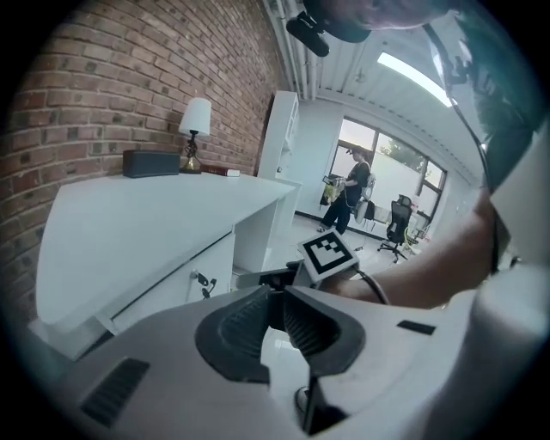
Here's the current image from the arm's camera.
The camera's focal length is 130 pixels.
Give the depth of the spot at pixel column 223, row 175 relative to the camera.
71.4 cm

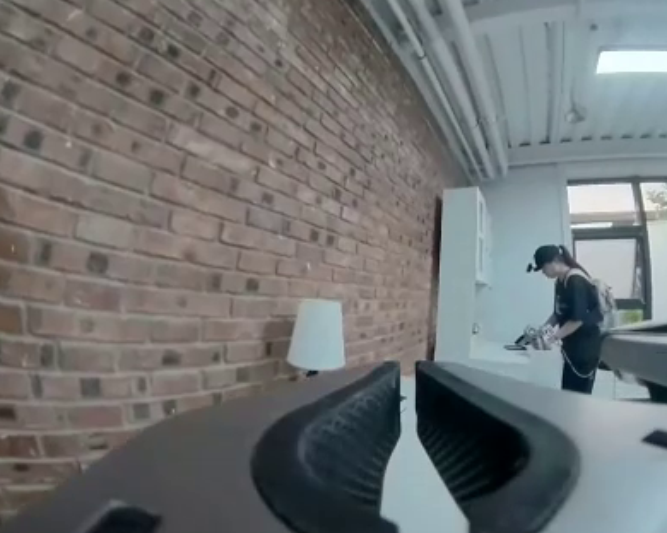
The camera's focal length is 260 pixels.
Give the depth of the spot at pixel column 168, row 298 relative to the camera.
54.8 cm

